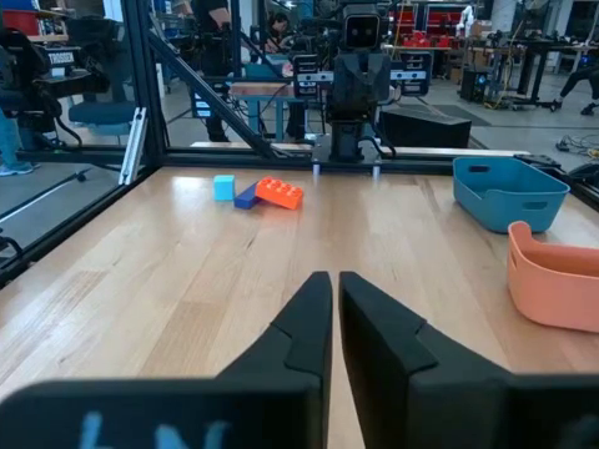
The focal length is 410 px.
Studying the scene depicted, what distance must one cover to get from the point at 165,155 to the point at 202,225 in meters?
0.297

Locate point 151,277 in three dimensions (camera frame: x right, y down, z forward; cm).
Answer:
(-15.3, 5.5, 41.5)

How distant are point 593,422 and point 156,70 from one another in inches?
30.69

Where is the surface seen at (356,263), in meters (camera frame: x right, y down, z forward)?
(0.063, 0.043, 0.445)

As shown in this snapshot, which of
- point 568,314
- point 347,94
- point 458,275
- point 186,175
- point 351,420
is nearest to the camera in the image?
point 351,420

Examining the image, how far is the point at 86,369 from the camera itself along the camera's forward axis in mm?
298

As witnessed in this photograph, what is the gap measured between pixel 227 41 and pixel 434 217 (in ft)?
6.042

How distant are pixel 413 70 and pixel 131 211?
45.6cm

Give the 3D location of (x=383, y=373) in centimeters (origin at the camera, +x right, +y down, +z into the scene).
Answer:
(1.5, 2.7, 7.2)

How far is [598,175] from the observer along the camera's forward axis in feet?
2.126

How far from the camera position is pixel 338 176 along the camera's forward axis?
713 millimetres

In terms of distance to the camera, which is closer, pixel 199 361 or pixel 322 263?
pixel 199 361

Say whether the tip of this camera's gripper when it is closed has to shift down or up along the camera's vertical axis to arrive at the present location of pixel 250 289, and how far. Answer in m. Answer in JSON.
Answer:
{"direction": "down", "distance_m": 0.047}

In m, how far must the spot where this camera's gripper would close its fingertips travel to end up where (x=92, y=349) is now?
0.282

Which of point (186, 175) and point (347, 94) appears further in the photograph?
point (186, 175)

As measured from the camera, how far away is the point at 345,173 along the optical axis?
727 mm

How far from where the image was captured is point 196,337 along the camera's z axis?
0.334 meters

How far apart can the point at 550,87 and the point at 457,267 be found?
5.700 metres

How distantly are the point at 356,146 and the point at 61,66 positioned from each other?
0.587 m

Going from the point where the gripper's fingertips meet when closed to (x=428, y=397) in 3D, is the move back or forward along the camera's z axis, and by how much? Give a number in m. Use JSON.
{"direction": "back", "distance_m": 0.055}

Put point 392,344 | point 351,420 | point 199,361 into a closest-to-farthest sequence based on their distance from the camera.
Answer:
point 392,344 < point 351,420 < point 199,361

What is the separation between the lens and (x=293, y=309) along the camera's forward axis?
0.263 feet

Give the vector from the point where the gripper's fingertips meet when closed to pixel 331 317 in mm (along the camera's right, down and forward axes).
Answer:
(-4, 1, -29)

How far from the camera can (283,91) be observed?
6.338 feet

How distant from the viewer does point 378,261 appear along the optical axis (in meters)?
0.452

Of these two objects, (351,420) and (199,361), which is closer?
(351,420)

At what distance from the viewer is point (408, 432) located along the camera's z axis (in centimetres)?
6.1
